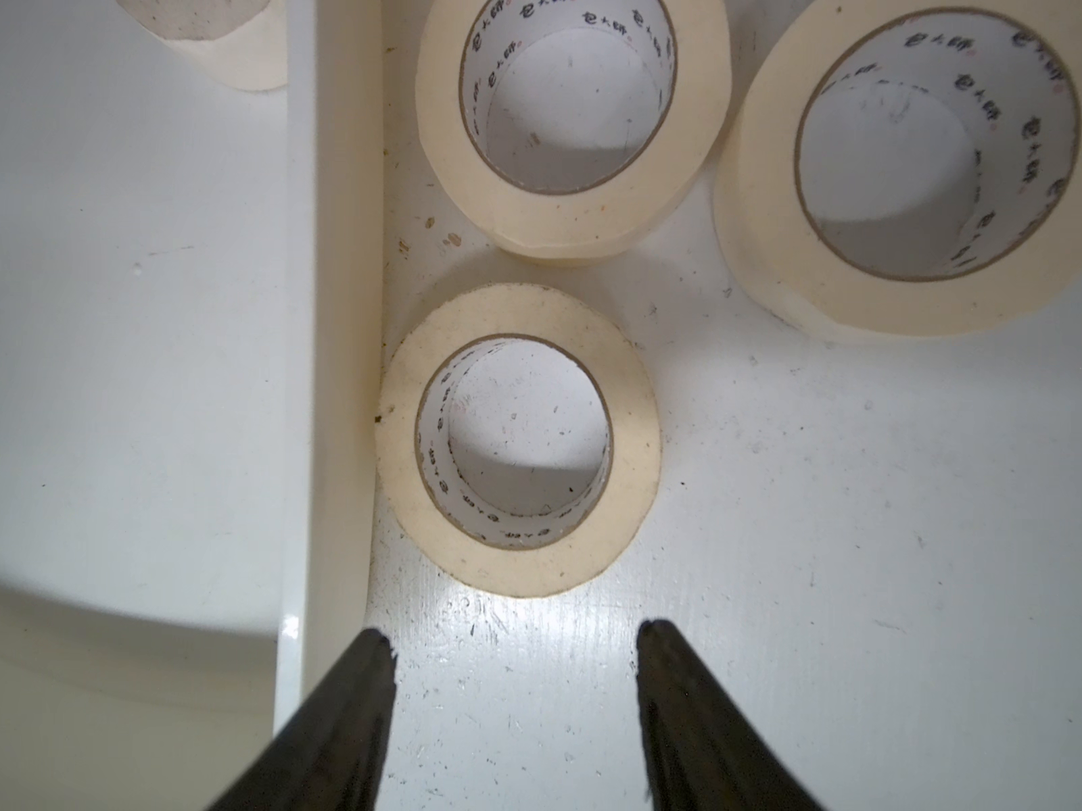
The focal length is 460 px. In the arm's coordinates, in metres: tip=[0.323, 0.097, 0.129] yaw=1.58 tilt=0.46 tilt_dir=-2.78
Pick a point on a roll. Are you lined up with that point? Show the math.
Roll: pixel (634, 449)
Where the gripper would land: (554, 528)
Gap right in the picture: about 0.030 m
Gap up in the picture: about 0.032 m
Picture right, in the arm's axes = (cos(yaw), sin(yaw)) = (cos(1.58), sin(1.58)) = (-0.009, 1.000)
Picture up, in the arm's axes = (-sin(yaw), cos(yaw)) = (-1.000, -0.009)
Move = gap right * picture right + gap up * picture up = 0.030 * (-0.009, 1.000) + 0.032 * (-1.000, -0.009) = (-0.032, 0.030) m
Goal = tip + move = (0.323, 0.097) + (-0.032, 0.030) = (0.291, 0.127) m
Distance to move = sqrt((-0.032)^2 + 0.030^2) = 0.044 m
Lined up (within 0.02 m)? 0.044 >= 0.02, so no
